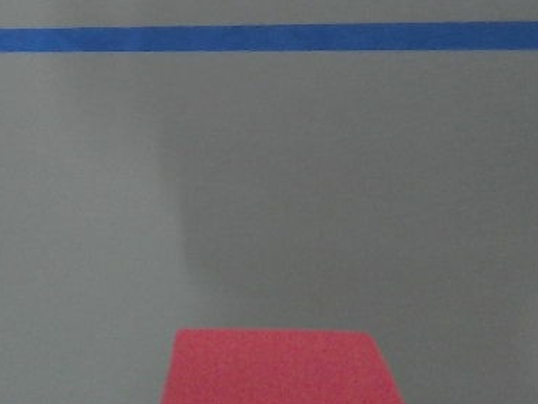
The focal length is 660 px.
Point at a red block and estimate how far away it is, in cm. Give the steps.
Position in the image: (248, 391)
Endpoints: (165, 392), (398, 392)
Apparent size = 398 - 165 = 233 px
True size ≈ 5.0 cm
Distance from the camera = focal length × true size / apparent size = 660 × 5.0 / 233 = 14.2 cm
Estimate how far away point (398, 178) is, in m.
0.243
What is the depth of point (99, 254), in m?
0.273
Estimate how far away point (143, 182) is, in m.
0.267
